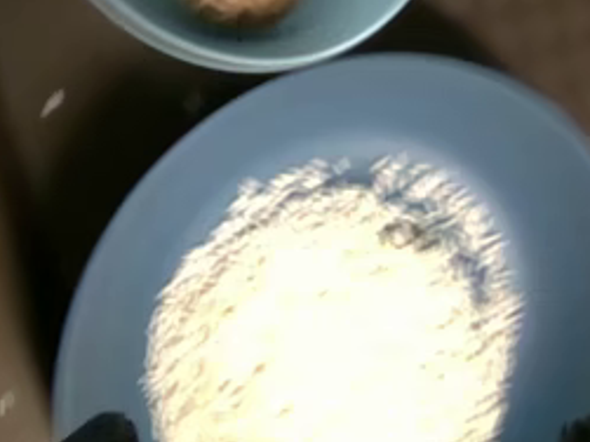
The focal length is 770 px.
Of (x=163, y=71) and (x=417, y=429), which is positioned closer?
(x=163, y=71)

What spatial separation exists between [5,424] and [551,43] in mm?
242

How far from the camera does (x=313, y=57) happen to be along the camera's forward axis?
8.80 inches

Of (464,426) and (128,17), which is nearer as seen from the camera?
(128,17)

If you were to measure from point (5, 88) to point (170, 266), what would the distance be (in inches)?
3.00

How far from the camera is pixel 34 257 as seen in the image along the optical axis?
0.253 meters

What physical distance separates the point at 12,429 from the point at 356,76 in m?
0.158

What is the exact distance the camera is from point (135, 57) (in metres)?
0.253

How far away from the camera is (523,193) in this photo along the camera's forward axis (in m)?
0.278

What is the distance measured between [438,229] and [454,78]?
69 millimetres

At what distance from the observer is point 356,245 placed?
0.917 ft

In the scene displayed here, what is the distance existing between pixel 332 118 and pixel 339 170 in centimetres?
2.5

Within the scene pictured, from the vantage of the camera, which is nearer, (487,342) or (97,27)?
(97,27)

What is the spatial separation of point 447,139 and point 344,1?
0.063 meters

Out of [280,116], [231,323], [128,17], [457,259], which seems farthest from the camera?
[457,259]

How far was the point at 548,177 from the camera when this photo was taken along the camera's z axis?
266 mm

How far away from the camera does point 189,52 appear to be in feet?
0.698

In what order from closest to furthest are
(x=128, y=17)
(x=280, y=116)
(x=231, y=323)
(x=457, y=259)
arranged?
1. (x=128, y=17)
2. (x=280, y=116)
3. (x=231, y=323)
4. (x=457, y=259)

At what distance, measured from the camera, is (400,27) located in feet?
0.913

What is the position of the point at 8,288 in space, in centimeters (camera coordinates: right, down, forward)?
(-9.0, 2.1, 25.2)

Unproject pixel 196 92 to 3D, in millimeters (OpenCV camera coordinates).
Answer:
(-33, -44, 260)

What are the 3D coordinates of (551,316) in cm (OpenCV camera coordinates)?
(10.1, 3.7, 29.4)

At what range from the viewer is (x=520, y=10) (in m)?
0.291
